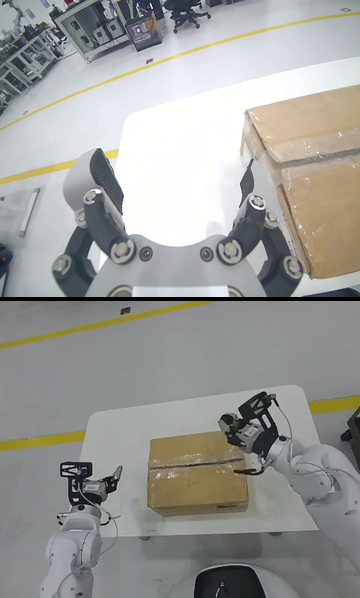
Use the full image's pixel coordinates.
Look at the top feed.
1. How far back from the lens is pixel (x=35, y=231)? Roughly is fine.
1.1 meters
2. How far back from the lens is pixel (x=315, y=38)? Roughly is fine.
1.5 meters
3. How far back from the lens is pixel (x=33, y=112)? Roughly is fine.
2.5 meters
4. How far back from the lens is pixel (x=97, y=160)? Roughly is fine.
0.1 meters
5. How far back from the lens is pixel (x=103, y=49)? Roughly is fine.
2.8 meters
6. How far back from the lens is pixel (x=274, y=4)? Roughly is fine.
2.2 meters
